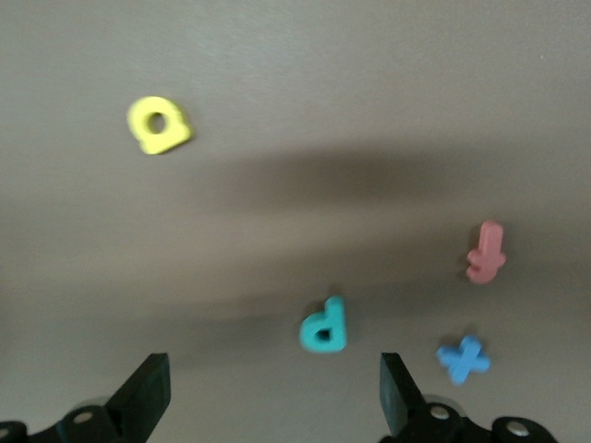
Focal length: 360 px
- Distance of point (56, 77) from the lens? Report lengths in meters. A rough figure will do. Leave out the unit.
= 0.17
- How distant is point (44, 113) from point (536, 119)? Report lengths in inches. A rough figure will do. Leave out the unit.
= 10
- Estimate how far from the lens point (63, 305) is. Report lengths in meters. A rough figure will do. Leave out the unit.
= 0.21
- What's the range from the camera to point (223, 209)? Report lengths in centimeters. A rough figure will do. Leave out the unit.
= 19
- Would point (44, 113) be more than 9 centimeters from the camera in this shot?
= yes
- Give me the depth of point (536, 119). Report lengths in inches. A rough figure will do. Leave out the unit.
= 7
